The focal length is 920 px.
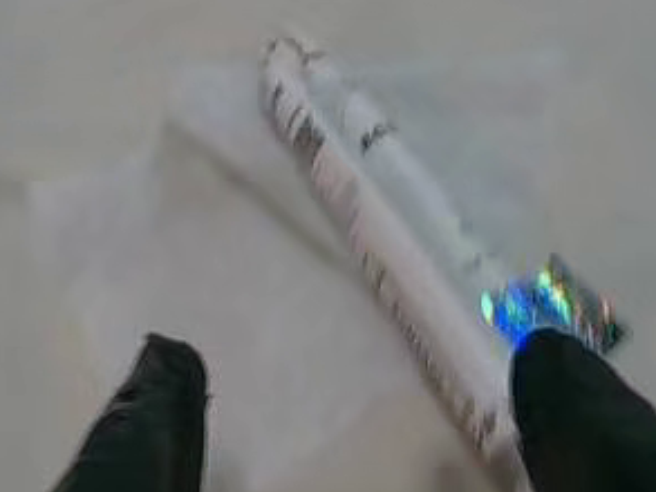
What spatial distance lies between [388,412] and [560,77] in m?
0.10

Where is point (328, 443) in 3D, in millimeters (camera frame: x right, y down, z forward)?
(0, 43, 197)

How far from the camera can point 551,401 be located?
0.10 meters

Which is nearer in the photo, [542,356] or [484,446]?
[542,356]

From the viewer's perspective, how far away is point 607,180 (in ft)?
0.71

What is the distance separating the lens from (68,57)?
278 mm

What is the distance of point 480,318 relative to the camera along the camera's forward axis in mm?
201

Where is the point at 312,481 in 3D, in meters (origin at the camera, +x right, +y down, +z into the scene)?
(-0.004, 0.050, 0.194)

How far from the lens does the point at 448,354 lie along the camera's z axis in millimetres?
200

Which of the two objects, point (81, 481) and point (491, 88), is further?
point (491, 88)

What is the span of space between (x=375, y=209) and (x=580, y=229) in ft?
0.15

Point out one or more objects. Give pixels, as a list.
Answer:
- clear wrapper [404, 231]

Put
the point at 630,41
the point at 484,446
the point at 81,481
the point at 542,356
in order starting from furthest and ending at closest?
the point at 630,41 → the point at 484,446 → the point at 542,356 → the point at 81,481

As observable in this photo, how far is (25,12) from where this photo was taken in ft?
0.96

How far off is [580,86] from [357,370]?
0.09 meters

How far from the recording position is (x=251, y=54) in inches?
10.26

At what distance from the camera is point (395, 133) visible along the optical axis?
0.764 feet

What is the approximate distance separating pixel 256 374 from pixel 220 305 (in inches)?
0.83
